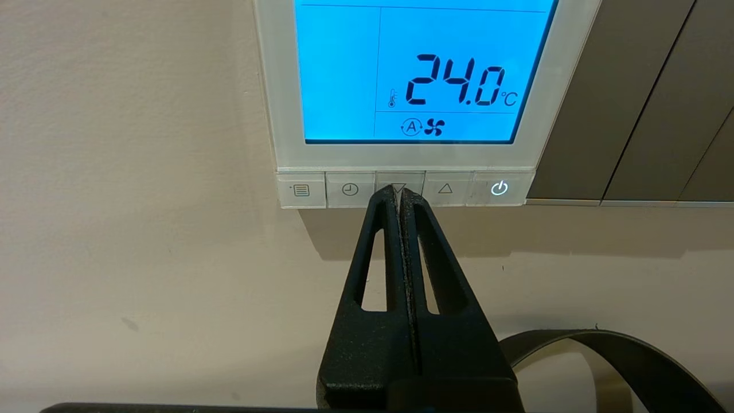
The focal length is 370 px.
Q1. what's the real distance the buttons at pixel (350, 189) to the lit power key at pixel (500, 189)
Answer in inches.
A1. approx. 2.0in

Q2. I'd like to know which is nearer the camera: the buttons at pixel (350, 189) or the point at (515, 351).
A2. the buttons at pixel (350, 189)

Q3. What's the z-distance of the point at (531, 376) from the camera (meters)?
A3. approx. 0.250m

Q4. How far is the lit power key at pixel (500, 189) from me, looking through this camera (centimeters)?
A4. approx. 12.4cm

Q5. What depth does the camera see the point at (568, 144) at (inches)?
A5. approx. 4.6in

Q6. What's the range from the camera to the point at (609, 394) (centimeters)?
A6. approx. 27.8cm

